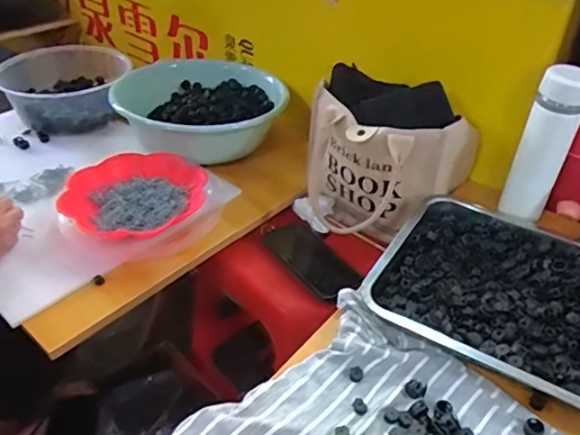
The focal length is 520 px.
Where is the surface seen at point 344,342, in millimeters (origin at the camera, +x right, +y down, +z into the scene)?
(56, 128, 534)

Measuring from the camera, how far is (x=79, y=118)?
917 mm

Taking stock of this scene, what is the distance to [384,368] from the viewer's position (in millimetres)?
531

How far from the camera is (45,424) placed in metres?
0.799

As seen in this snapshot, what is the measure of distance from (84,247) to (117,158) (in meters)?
0.175

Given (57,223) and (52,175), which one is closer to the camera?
(57,223)

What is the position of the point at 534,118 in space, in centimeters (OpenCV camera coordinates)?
(31.6, -12.8, 66.8)

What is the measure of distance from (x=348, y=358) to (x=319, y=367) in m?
0.032

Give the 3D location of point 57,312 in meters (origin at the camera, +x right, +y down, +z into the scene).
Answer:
(-0.280, 0.114, 0.634)

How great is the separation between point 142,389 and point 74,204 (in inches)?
12.44

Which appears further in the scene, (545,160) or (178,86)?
(178,86)

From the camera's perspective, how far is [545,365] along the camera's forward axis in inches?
20.67

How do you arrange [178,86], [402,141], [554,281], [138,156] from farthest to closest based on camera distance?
[178,86] > [138,156] > [402,141] > [554,281]

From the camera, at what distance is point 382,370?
1.740ft

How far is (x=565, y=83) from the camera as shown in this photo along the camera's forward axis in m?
0.619

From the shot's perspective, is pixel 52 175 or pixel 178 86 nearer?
pixel 52 175

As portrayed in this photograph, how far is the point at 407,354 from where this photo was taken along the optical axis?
539 mm

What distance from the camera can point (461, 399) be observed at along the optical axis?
1.666 ft

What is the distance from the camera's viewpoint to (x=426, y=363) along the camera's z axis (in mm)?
534

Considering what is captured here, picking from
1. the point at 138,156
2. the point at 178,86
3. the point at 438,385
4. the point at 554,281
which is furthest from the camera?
the point at 178,86

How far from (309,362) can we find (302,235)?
1.101 feet

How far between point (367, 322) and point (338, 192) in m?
0.279

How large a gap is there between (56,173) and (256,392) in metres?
0.534
